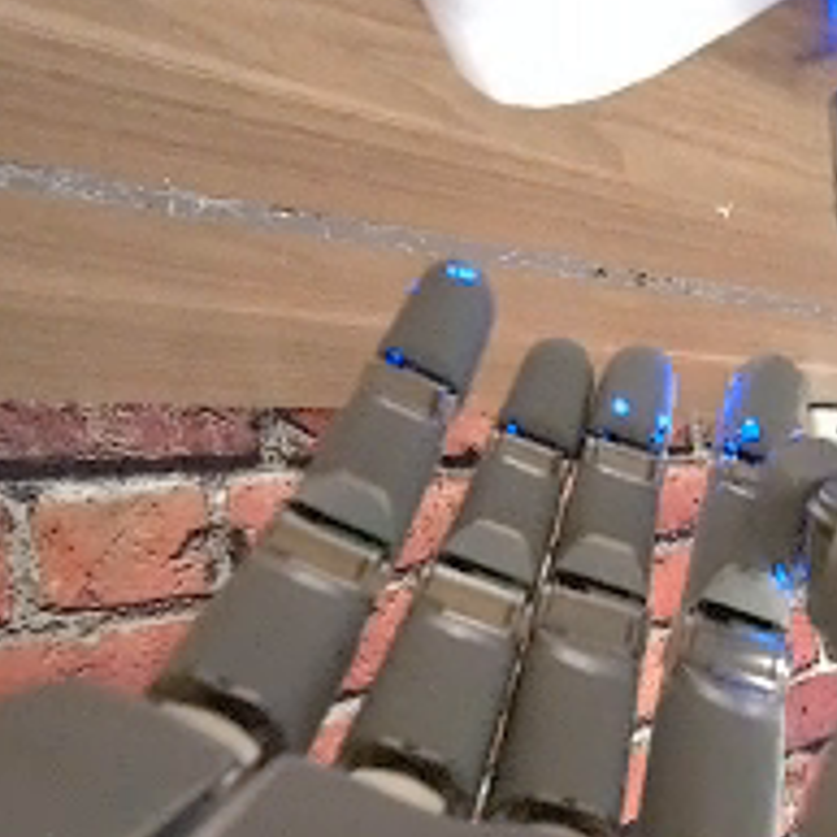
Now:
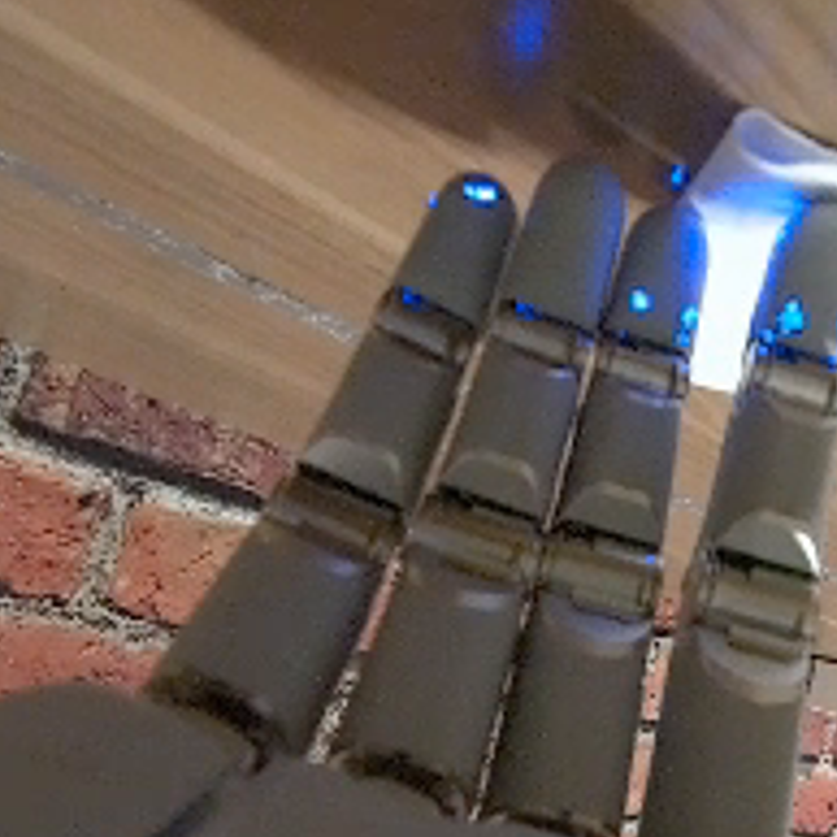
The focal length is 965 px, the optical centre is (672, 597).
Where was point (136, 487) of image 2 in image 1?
[28, 492]
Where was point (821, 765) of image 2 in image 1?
hidden
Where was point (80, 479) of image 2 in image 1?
out of view
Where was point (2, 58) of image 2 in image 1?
out of view
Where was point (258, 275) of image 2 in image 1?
out of view
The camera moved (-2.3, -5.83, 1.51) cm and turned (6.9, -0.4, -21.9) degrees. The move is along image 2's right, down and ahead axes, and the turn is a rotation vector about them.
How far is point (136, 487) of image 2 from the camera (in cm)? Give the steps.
In image 1: (28, 492)
Lens distortion: small, but non-square pixels can throw off triangulation
Depth by eye ≈ 48.8 cm
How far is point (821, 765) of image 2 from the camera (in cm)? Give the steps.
In image 1: hidden, so can't triangulate
Depth by eye ≈ 97.4 cm
